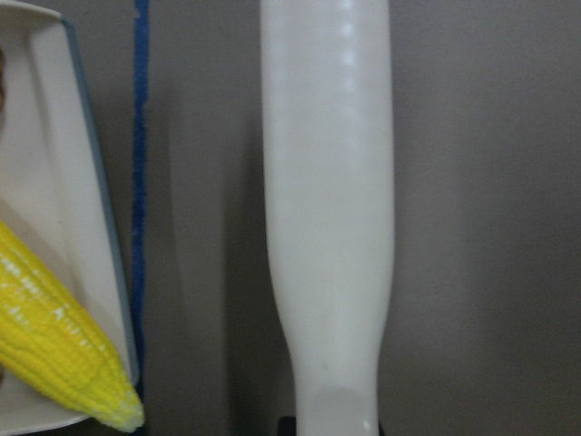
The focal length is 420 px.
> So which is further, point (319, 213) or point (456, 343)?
point (456, 343)
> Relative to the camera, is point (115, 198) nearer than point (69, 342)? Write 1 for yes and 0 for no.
0
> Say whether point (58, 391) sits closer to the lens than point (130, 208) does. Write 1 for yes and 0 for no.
1
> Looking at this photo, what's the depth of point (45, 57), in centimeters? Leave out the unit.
27.3
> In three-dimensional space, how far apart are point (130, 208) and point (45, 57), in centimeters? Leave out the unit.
11.1
